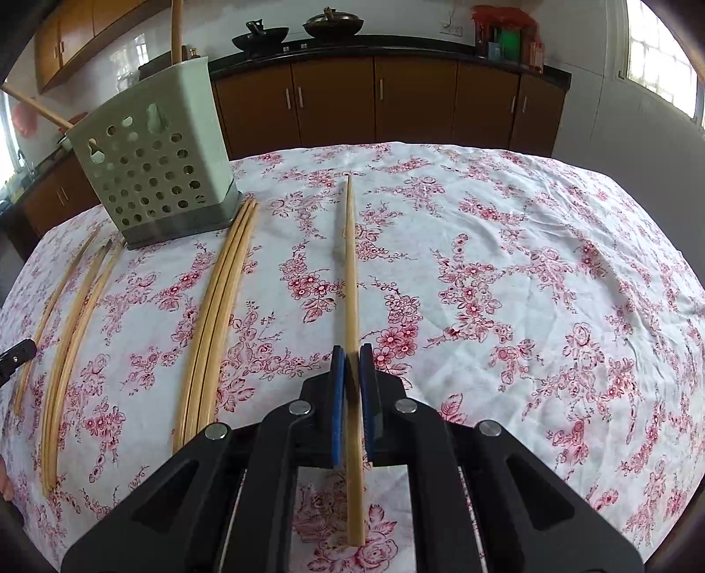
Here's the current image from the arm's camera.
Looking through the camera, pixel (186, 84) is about 4 inches away.
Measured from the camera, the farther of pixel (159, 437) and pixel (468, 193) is pixel (468, 193).
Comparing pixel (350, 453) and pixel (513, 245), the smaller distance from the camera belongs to pixel (350, 453).
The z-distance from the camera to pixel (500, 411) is 4 inches.
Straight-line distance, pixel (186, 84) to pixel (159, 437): 8 inches.
